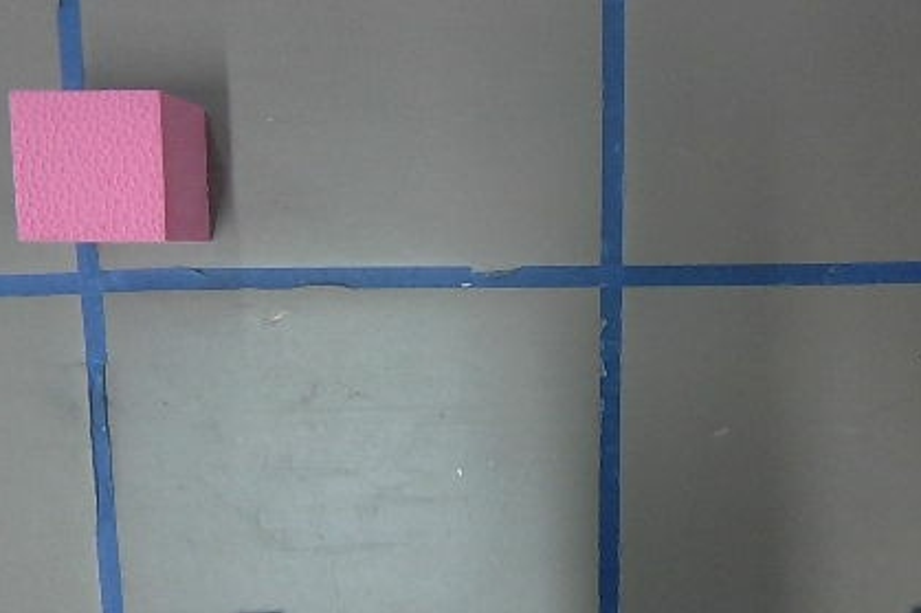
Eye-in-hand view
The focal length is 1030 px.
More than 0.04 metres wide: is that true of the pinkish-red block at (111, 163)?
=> yes
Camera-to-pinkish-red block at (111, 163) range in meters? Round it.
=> roughly 0.41 metres
